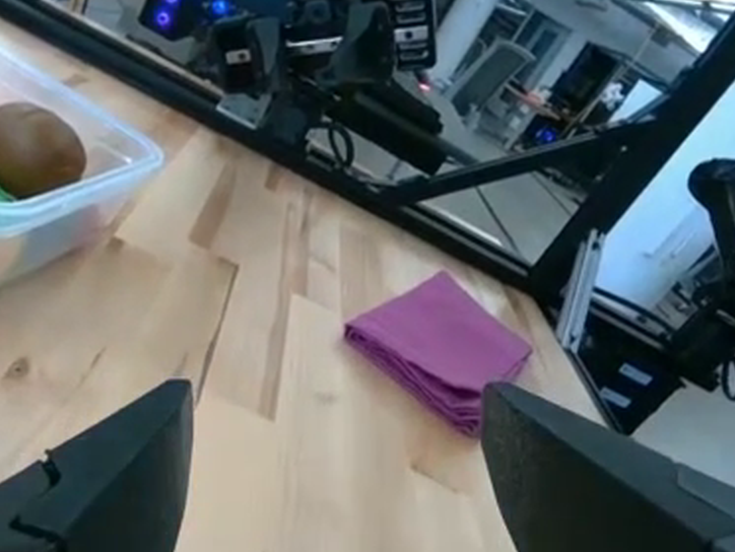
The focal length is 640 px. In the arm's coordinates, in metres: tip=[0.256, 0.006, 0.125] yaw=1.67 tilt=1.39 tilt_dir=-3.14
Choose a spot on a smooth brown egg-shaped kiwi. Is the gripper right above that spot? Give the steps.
Smooth brown egg-shaped kiwi: pixel (32, 152)
Spot straight below the gripper: below the image
Offset right in the image ≈ -0.118 m
Offset up in the image ≈ 0.281 m
Image right, in the arm's axes = (cos(yaw), sin(yaw)) = (cos(1.67), sin(1.67)) = (-0.099, 0.995)
Image up, in the arm's axes = (-sin(yaw), cos(yaw)) = (-0.995, -0.099)
Move = offset right × image right + offset up × image up = -0.118 × (-0.099, 0.995) + 0.281 × (-0.995, -0.099) = (-0.268, -0.145) m
New position = tip + move = (0.256, 0.006) + (-0.268, -0.145) = (-0.012, -0.139) m
Length of the move = √((-0.268)² + (-0.145)²) = 0.305 m
Lined up (within 0.02 m)? 0.305 ≥ 0.02, so no
